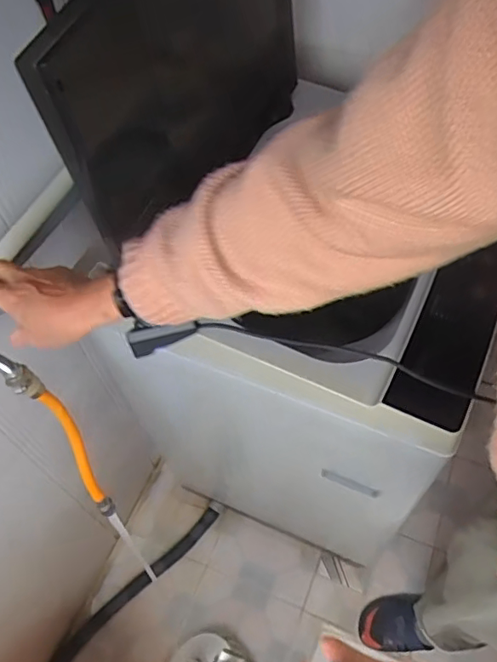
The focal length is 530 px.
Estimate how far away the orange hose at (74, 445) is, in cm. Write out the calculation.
Edge pixels: (45, 391), (103, 499)
Real span ≈ 16.9 cm
Span in the image = √((103 − 45)² + (499 − 391)²) = 123 px
Distance = focal length × real span ÷ span in the image = 530 × 16.9 ÷ 123 = 72.8 cm
